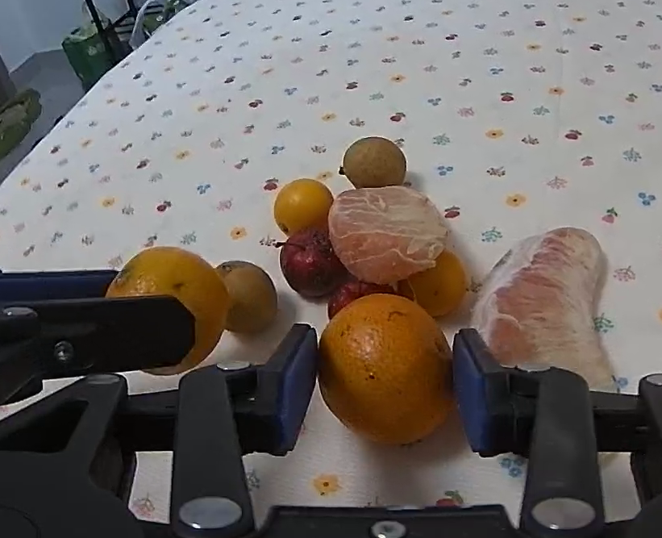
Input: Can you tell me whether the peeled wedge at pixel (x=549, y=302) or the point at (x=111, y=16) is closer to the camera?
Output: peeled wedge at pixel (x=549, y=302)
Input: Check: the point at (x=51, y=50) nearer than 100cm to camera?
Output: no
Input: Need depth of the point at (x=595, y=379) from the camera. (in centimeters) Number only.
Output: 16.2
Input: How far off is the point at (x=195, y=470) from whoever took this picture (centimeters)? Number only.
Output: 6.9
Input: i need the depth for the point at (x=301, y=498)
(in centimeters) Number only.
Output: 17.3
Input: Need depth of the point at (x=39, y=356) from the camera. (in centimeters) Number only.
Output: 11.2
